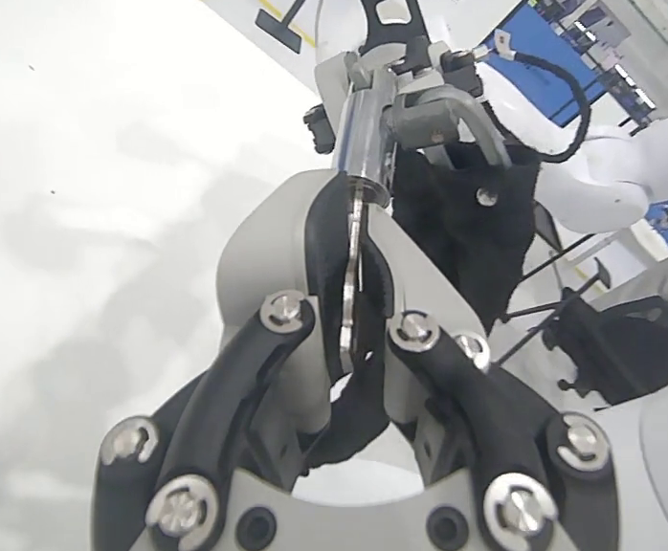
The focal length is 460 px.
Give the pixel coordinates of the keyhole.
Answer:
[367, 192]

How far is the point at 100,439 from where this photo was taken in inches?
11.08

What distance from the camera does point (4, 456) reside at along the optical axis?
0.815ft

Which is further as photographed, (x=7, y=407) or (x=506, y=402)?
(x=7, y=407)

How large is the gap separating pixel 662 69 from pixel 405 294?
6941 millimetres

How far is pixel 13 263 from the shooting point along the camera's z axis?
0.974ft

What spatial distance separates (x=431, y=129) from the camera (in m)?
0.146

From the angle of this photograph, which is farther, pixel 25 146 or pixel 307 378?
pixel 25 146

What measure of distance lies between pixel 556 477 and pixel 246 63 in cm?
65.9

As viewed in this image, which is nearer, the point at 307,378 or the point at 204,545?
the point at 204,545

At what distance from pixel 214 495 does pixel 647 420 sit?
43.5 centimetres

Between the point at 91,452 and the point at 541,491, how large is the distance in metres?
0.276

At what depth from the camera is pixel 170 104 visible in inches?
18.60

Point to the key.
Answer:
(353,294)

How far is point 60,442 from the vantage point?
10.54 inches

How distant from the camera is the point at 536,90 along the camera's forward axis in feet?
12.211

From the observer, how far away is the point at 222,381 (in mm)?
84

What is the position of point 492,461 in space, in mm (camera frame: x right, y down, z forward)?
(23, 27, 70)

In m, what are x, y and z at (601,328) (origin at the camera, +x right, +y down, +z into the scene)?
(0.959, 0.193, 1.633)
